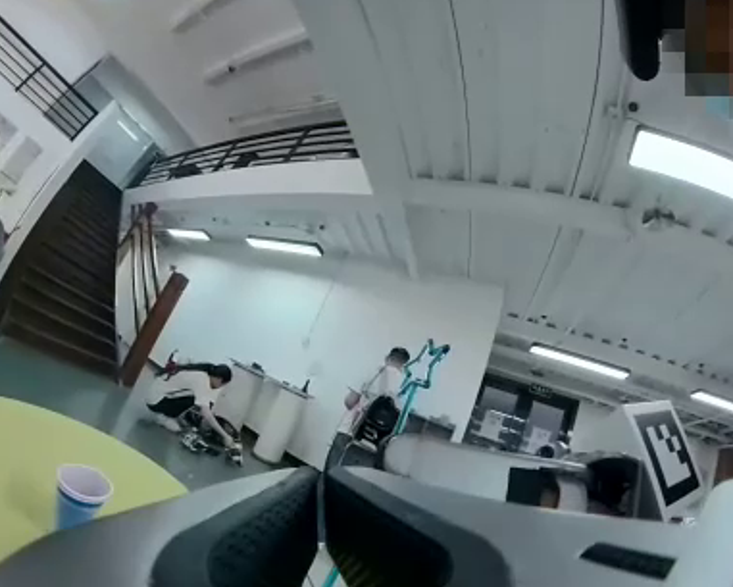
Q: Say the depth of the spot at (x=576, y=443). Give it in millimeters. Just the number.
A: 3874
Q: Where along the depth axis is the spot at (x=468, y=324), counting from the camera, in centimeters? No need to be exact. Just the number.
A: 281
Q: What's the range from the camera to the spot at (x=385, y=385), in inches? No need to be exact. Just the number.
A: 77
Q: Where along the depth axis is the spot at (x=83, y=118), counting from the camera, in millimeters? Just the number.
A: 3581
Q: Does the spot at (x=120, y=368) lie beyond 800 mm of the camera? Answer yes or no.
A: yes
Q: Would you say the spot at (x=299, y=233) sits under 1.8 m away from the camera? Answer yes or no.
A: no
